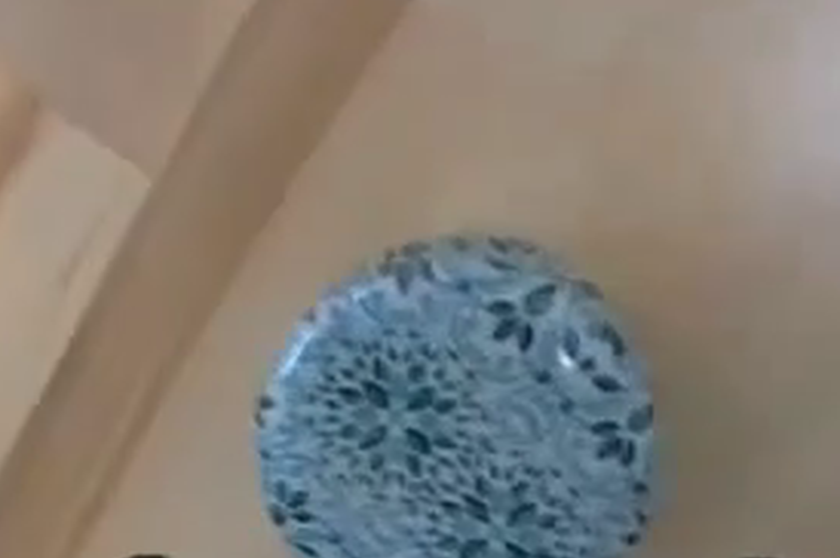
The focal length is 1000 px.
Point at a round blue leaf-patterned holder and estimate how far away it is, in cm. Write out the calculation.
Pixel: (458, 397)
Edges: (259, 436), (651, 436)
Apparent size = 651 - 259 = 392 px
True size ≈ 5.9 cm
Distance from the camera = focal length × true size / apparent size = 1000 × 5.9 / 392 = 15.1 cm
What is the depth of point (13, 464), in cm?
20.7
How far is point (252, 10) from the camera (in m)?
0.171
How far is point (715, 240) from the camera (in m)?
0.168
